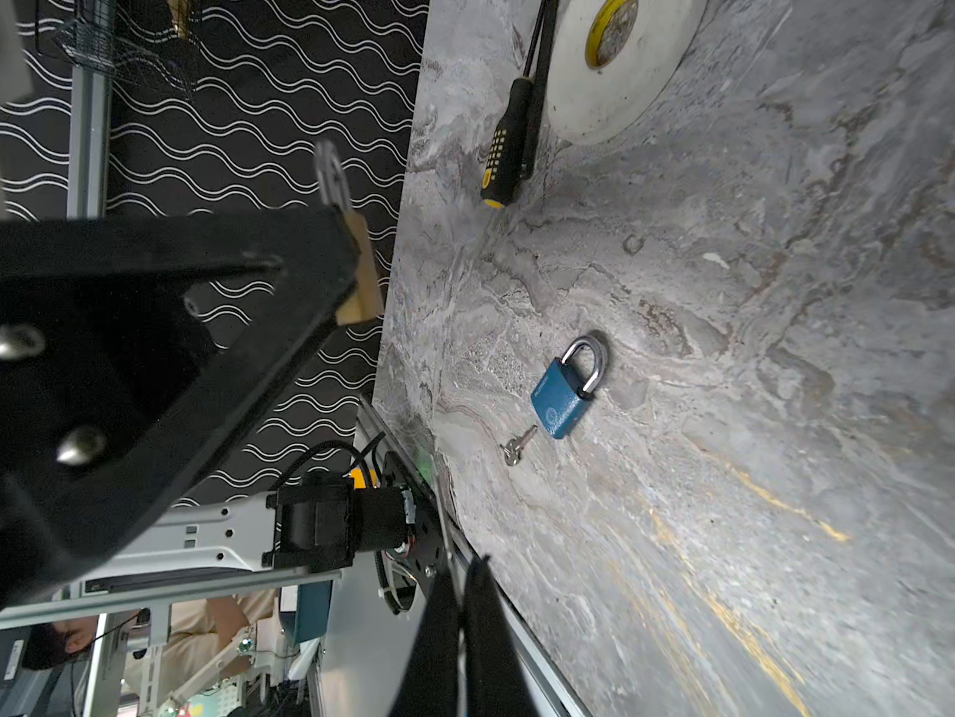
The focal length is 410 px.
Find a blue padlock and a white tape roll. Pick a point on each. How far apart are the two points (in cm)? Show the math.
Blue padlock: at (561, 397), depth ≈ 25.5 cm
White tape roll: at (598, 100), depth ≈ 25.4 cm
Offset in the image plane ≈ 17.5 cm
Depth offset = 25.5 - 25.4 = 0.1 cm
Straight-line distance = √(offset in the image plane² + depth offset²) = √(17.5² + 0.1²) = 17.5 cm
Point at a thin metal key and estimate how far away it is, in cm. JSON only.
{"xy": [512, 450], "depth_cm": 31.8}
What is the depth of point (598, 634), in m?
0.23
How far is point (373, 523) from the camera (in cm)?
43.1
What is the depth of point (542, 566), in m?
0.28
